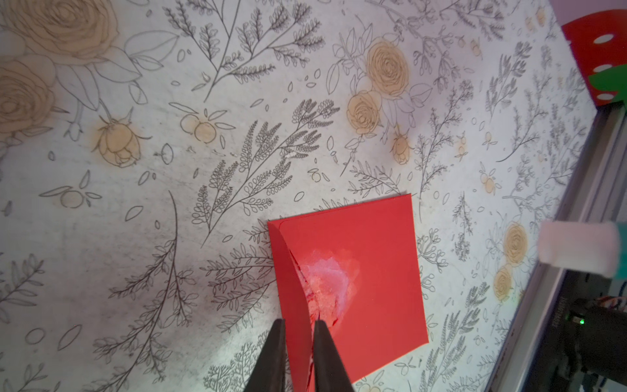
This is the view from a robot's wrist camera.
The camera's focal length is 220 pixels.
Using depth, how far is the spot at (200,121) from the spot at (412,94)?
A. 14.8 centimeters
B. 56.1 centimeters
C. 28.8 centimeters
A

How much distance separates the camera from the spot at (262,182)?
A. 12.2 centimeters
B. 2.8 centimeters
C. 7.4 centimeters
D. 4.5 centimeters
A

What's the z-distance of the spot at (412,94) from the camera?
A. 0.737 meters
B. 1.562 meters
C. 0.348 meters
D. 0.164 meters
D

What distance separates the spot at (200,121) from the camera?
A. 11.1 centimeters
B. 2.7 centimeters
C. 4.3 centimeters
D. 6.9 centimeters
A

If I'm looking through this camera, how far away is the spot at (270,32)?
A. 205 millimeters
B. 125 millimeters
B

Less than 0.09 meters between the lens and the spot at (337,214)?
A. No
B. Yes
A

